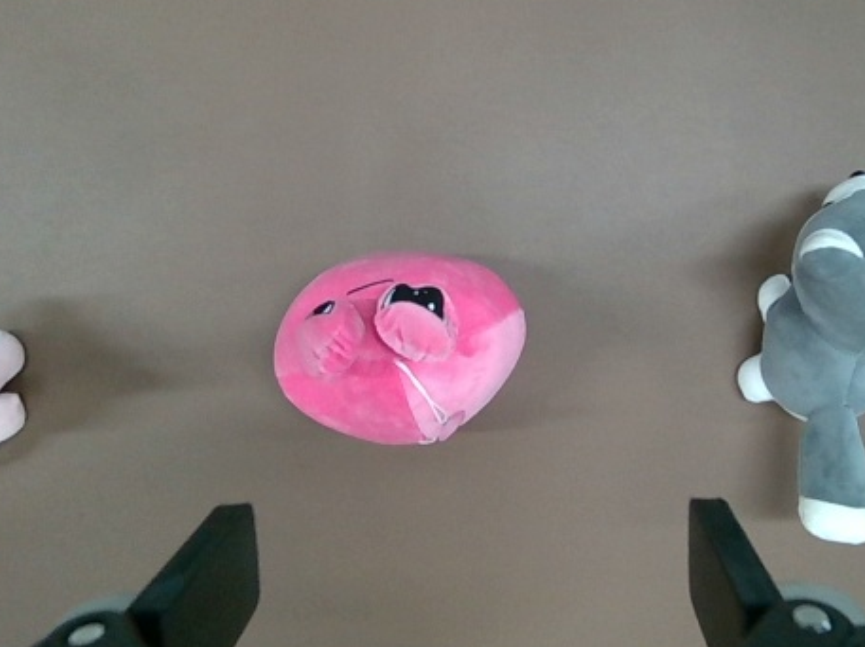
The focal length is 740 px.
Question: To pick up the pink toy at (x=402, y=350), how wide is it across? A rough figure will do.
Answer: My estimate is 183 millimetres.

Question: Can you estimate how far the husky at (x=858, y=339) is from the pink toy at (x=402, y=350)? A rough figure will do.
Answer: Estimated: 321 millimetres.

